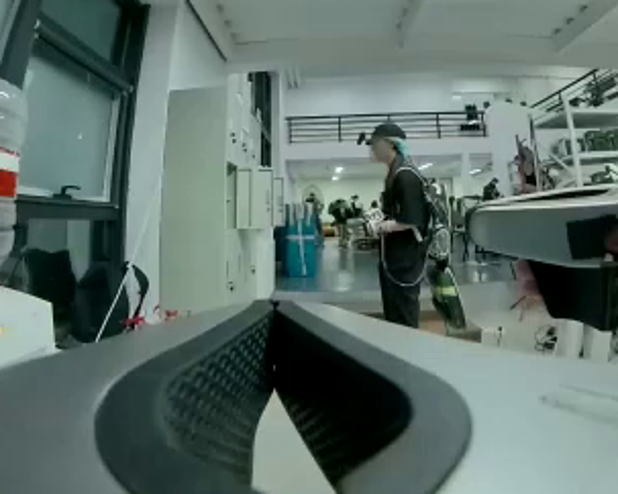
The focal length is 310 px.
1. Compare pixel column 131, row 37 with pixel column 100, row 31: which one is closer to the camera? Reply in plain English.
Pixel column 100, row 31, it seems.
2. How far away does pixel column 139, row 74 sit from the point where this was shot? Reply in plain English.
Close to 1.6 meters.
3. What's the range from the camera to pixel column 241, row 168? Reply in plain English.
About 1.9 meters.
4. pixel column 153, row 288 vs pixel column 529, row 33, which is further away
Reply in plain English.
Pixel column 529, row 33, it's more distant.
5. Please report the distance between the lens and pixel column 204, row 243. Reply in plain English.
1.7 meters.
